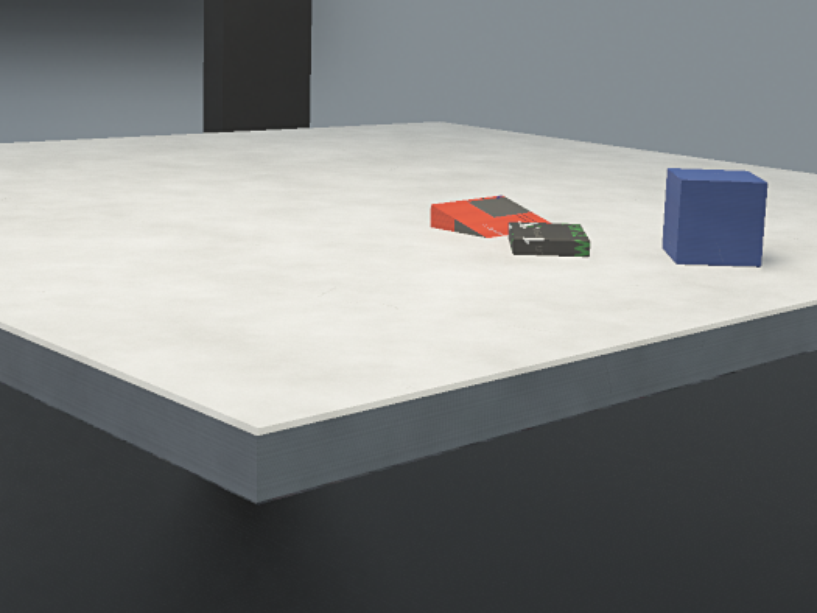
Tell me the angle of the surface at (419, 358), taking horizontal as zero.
0 degrees
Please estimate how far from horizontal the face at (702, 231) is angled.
90 degrees
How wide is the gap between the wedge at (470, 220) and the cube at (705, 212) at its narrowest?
9.6 centimeters
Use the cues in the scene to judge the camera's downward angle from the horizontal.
13 degrees
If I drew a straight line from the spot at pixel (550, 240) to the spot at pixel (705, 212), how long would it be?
9.8 centimeters
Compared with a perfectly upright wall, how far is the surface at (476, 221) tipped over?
74 degrees
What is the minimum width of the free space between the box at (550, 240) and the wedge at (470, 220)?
0.7 centimeters
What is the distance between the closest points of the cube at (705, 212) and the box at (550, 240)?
5.2 centimeters
